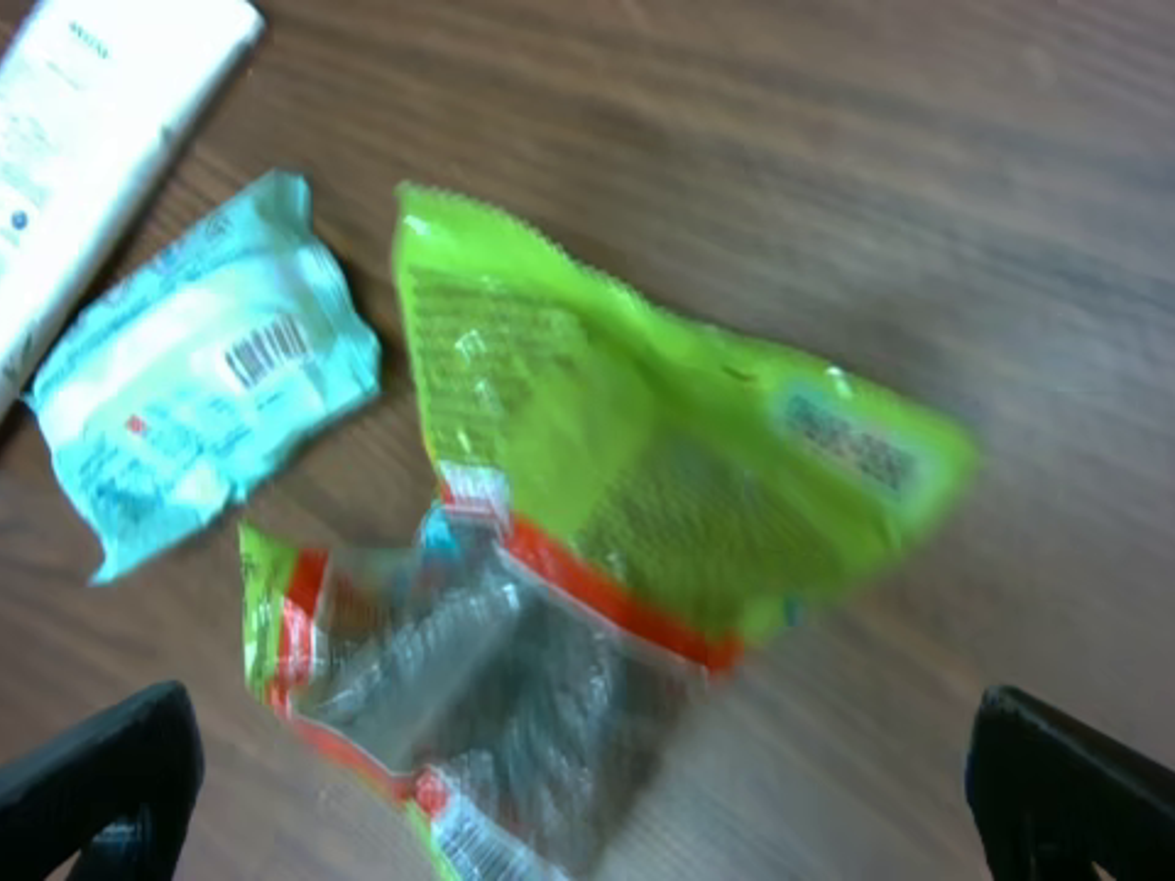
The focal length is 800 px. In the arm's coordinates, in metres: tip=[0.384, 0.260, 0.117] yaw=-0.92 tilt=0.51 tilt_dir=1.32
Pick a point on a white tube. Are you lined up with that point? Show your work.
White tube: pixel (106, 81)
Going straight down, the gripper lands at: (706, 584)
Error right in the image ≈ -0.203 m
Error up in the image ≈ 0.143 m
Image right, in the arm's axes = (cos(yaw), sin(yaw)) = (cos(-0.92), sin(-0.92)) = (0.606, -0.796)
Image up, in the arm's axes = (-sin(yaw), cos(yaw)) = (0.796, 0.606)
Move = error right * image right + error up * image up = -0.203 * (0.606, -0.796) + 0.143 * (0.796, 0.606) = (-0.009, 0.248) m
New position = tip + move = (0.384, 0.260) + (-0.009, 0.248) = (0.375, 0.508) m
Length of the move = sqrt((-0.009)^2 + 0.248^2) = 0.248 m
Lined up (within 0.02 m)? 0.248 >= 0.02, so no
